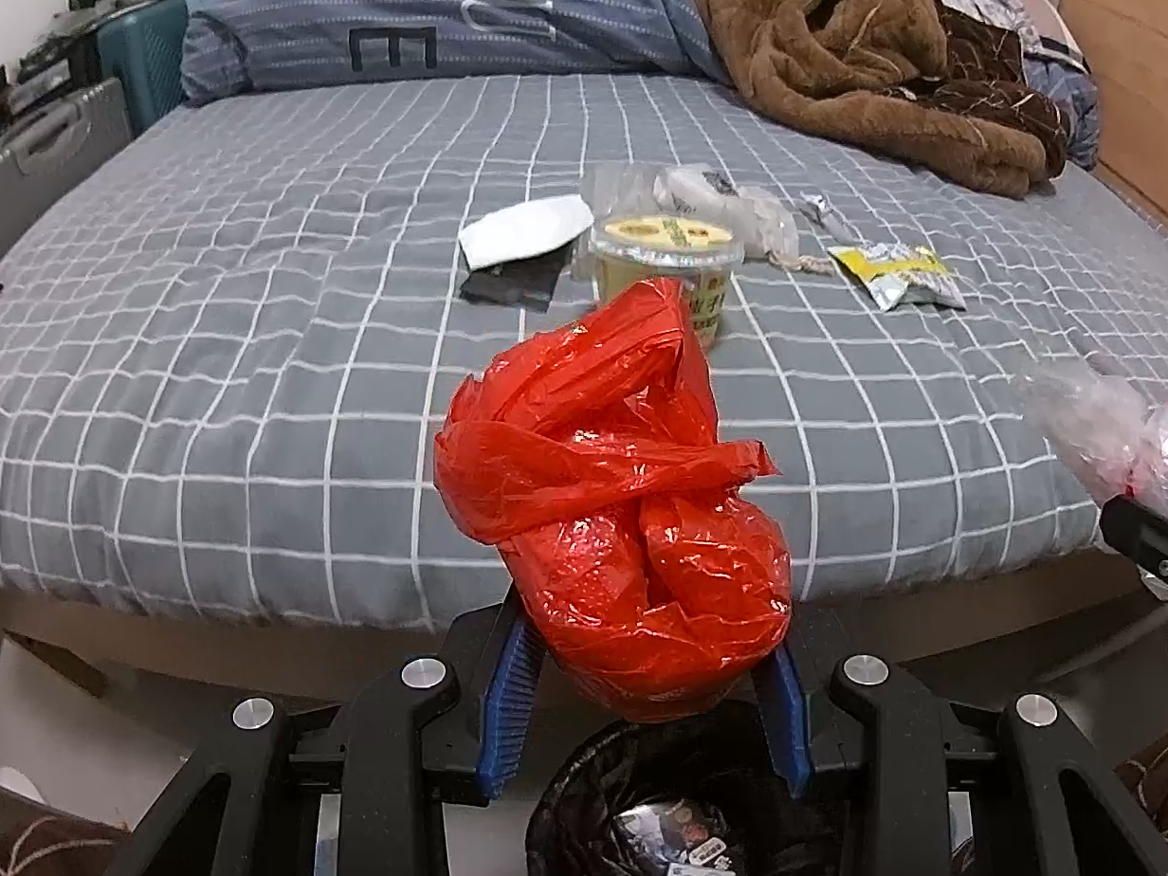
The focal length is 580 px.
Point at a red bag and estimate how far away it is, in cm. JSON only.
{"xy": [580, 456], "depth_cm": 8.8}
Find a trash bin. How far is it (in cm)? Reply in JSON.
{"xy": [648, 798], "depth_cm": 54.5}
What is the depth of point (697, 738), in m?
0.470
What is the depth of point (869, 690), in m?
0.070
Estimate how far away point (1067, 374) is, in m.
0.152
